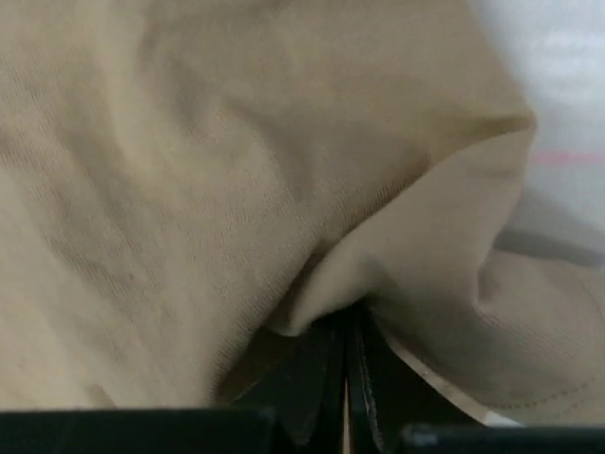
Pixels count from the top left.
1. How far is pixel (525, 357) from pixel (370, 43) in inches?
Approx. 3.0in.
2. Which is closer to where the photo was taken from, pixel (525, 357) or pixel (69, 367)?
Pixel (525, 357).
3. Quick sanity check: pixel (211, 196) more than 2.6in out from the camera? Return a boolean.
True
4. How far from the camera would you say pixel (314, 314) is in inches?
Approx. 5.2in.
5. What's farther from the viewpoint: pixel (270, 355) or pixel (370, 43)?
Pixel (270, 355).
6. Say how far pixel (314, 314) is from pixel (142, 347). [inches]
Approx. 2.3in.
